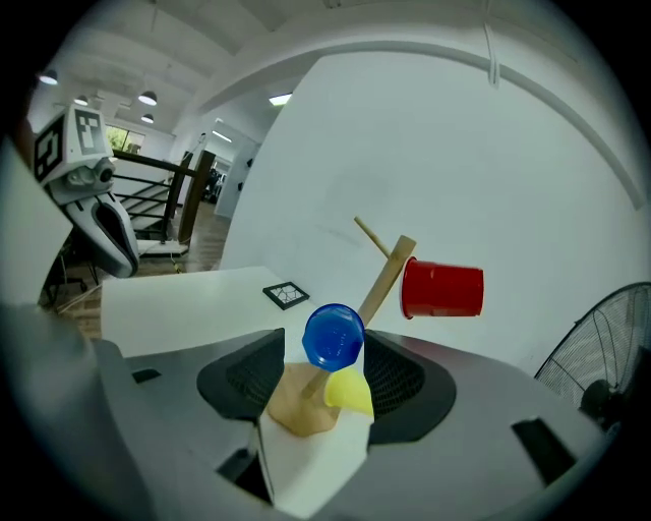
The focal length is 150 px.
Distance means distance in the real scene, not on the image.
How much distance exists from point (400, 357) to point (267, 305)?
0.474 metres

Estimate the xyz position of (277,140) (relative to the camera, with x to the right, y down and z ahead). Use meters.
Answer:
(-0.260, -0.635, 0.693)

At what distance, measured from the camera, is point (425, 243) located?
0.422 meters

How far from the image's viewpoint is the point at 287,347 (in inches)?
13.81

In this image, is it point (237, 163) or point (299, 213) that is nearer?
point (299, 213)

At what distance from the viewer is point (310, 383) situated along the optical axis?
23.6cm

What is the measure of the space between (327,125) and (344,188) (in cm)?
34.3

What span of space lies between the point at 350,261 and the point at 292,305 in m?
0.256

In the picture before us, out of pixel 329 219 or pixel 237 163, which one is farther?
pixel 237 163

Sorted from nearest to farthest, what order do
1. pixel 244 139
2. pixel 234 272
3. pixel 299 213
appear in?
pixel 234 272
pixel 299 213
pixel 244 139

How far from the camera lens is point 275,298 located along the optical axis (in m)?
0.502

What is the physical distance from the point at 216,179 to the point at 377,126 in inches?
216.27

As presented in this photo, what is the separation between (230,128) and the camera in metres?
2.877

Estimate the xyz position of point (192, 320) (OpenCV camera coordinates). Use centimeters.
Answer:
(-31.0, 14.5, 27.9)

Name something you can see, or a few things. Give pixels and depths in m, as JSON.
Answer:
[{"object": "blue cup", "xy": [335, 335], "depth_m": 0.090}, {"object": "tree", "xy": [392, 268], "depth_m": 0.172}]

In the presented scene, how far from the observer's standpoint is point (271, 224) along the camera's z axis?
697 mm

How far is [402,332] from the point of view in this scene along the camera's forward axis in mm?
450

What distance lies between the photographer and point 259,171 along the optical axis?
0.742 metres
